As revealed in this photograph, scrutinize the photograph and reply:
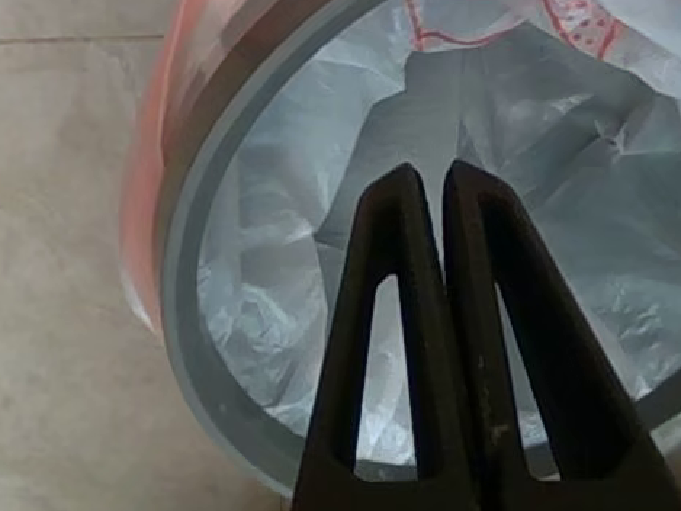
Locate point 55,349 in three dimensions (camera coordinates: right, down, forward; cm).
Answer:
(-20.9, 6.8, 69.0)

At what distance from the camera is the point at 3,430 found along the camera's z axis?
725 mm

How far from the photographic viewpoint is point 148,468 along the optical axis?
2.495 ft

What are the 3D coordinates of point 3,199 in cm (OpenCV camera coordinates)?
(-22.3, -3.7, 62.1)

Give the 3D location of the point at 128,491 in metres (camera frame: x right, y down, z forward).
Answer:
(-0.174, 0.192, 0.772)

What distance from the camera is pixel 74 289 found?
664mm

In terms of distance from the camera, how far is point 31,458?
74.2cm

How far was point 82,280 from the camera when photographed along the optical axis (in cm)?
66.0

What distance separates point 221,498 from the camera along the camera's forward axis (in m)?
0.79

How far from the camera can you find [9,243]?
0.64 meters

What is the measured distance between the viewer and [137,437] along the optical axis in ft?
2.44

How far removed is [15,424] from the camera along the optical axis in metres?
0.72
